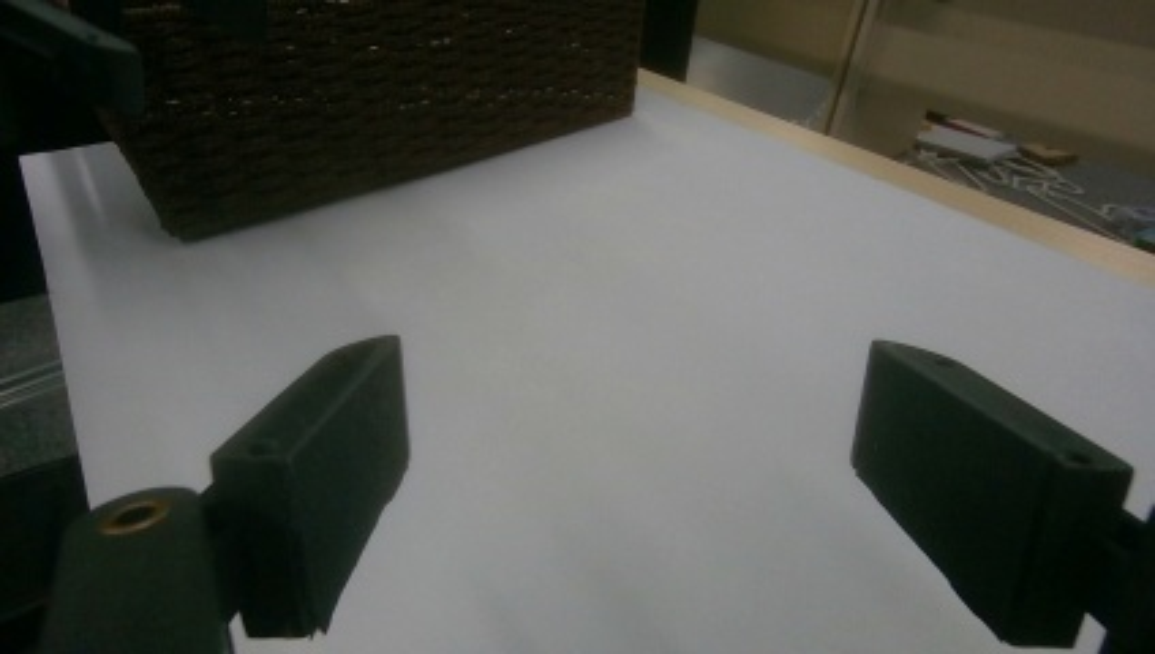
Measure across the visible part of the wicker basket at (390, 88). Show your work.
Physical size ~ 34.0 cm
Edges: (107, 119), (603, 119)
Size in the image = 603 - 107 = 496 px
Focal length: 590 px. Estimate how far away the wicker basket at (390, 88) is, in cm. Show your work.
Depth = focal length * physical size / size in the image = 590 * 34.0 / 496 = 40.4 cm
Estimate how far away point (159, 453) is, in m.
0.238
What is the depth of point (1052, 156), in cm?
204.4
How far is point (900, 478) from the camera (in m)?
0.090
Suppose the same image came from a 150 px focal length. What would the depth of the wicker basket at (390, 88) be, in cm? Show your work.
Depth = focal length * physical size / size in the image = 150 * 34.0 / 496 = 10.3 cm
